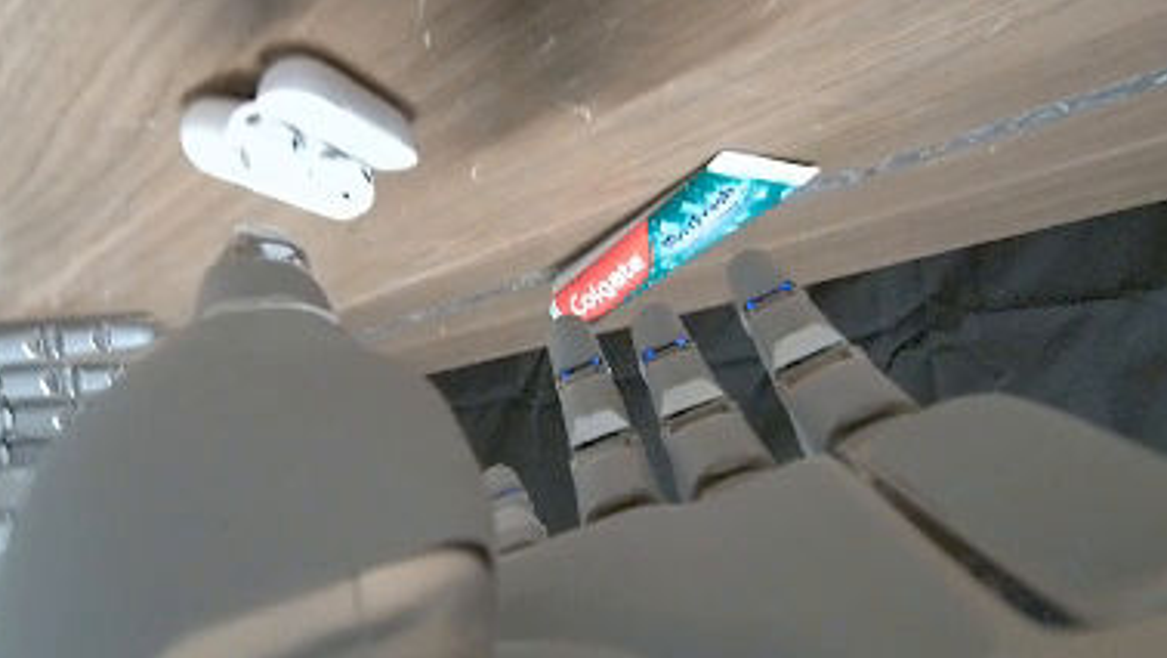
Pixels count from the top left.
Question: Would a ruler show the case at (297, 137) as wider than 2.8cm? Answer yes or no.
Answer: Yes.

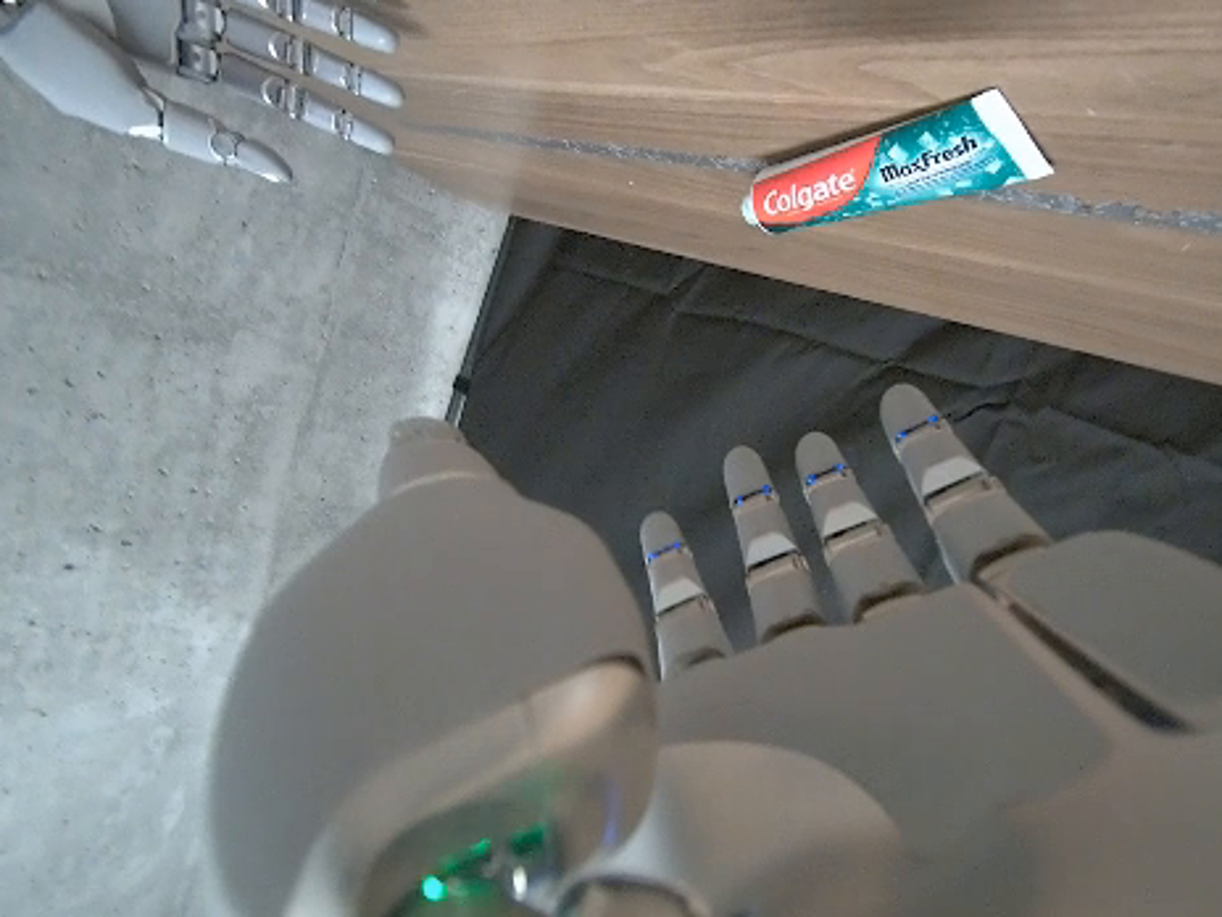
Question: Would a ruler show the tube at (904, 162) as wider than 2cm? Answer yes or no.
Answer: Yes.

